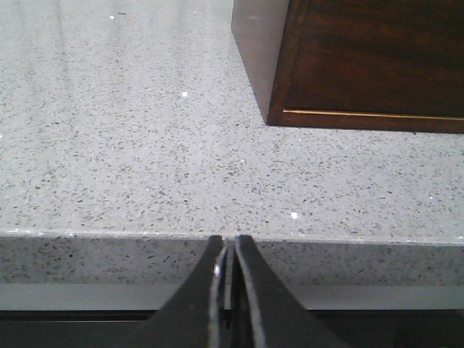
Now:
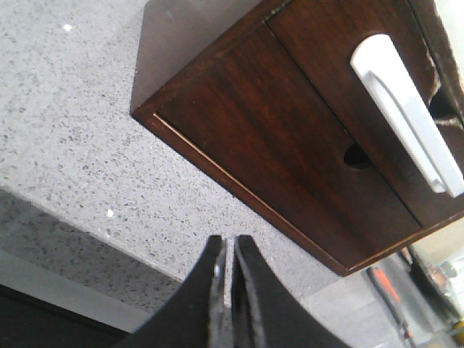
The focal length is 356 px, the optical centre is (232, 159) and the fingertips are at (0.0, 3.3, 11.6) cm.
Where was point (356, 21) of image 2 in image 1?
out of view
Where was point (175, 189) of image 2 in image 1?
[344, 162]
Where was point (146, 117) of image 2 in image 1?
[280, 117]
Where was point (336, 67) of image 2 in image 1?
out of view
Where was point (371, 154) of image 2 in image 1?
out of view
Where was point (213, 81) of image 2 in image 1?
[313, 45]
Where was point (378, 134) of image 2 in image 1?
out of view
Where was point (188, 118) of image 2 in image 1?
[314, 93]
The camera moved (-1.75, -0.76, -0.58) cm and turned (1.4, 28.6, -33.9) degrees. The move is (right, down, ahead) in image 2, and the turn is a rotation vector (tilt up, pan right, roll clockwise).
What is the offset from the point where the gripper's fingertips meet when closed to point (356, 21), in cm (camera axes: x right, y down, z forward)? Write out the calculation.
In image 1: out of view, so can't triangulate
Depth by eye ~ 24.1 cm
Right of the camera ~ 8.3 cm
Down from the camera ~ -9.2 cm
Offset = (right, down, depth) - fingertips = (8.3, -9.2, 24.1) - (0.0, 3.3, 11.6) = (8.3, -12.5, 12.5) cm
Is that point where the fingertips would close? no
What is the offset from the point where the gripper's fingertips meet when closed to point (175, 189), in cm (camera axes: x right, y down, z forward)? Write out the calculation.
In image 1: (344, 162)
Lens distortion: small
Corrected for the turn = (344, 162) rotated by (-1.4, -28.6, 33.9) degrees = (149, 179)
Disparity in x = 149 - 175 = -26 px
Pixels from centre = 149 - 232 = -83 px
Depth = (focal length * move right - pixels from centre * move ahead) / disparity = (356 * (-1.75) - (-83) * (-0.58)) / (-26) = (-623 - 48.14) / (-26) = -671.14 / (-26) = 25.8 cm
Right of the camera = (x - centre x) * depth / focal length = (175 - 232) * 25.8 / 356 = -4.1 cm
Down from the camera = (y - centre y) * depth / focal length = (189 - 159) * 25.8 / 356 = 2.2 cm
Offset = (right, down, depth) - fingertips = (-4.1, 2.2, 25.8) - (0.0, 3.3, 11.6) = (-4.1, -1.1, 14.2) cm
Is that point where the fingertips would close? no
